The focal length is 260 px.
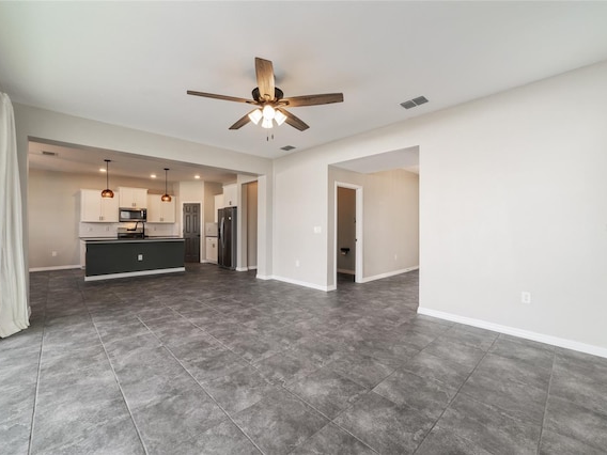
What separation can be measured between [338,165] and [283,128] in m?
1.33

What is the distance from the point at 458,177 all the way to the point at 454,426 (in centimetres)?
289

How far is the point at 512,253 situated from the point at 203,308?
164 inches

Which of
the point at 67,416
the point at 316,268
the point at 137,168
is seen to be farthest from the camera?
the point at 137,168

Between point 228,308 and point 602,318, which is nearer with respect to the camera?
point 602,318

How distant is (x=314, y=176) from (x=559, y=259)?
3.82m

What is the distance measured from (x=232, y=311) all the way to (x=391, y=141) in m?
3.56

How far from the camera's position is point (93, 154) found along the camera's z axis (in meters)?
5.86

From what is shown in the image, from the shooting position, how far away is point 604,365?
2.42 m

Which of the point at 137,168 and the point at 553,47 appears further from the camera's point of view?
the point at 137,168

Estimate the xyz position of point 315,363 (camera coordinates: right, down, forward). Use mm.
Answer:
(111, 1235, 2397)

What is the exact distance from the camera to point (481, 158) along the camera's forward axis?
333cm

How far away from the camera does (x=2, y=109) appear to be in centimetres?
291

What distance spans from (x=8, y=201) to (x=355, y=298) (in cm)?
482

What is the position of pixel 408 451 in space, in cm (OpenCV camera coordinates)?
(58, 124, 146)

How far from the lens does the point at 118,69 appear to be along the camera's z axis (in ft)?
8.88

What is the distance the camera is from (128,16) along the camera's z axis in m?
2.02

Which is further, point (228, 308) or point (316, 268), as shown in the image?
point (316, 268)

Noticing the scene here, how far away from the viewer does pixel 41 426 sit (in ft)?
5.33

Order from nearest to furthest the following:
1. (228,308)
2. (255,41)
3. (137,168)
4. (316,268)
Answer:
(255,41) < (228,308) < (316,268) < (137,168)

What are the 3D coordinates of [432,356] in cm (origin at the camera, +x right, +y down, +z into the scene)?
(125, 125, 258)

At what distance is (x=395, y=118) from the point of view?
3.89m

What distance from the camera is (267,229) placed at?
630 centimetres
